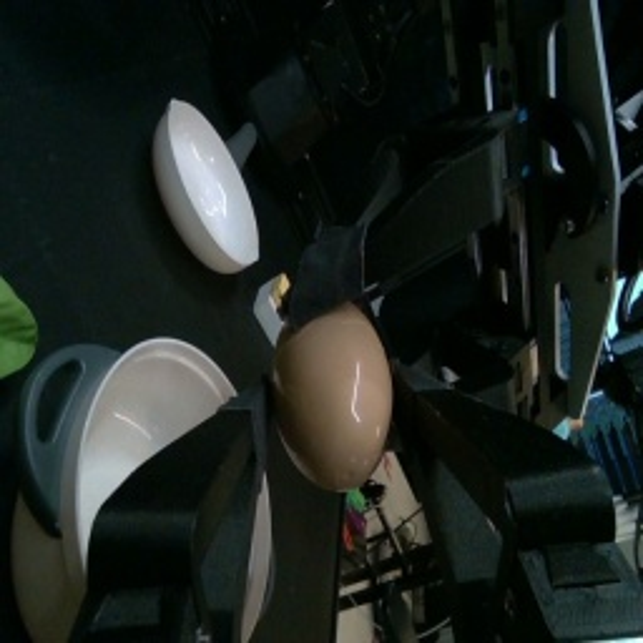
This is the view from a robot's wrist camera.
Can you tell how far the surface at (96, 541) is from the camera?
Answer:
Depth: 2.7 inches.
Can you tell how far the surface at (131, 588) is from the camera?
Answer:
Depth: 2.7 inches.
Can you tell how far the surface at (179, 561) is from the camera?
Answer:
Depth: 2.7 inches.
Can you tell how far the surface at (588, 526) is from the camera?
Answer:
Depth: 2.8 inches.
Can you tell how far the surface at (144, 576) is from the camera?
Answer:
Depth: 2.7 inches.
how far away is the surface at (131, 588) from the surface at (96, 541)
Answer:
I get 0.3 inches.
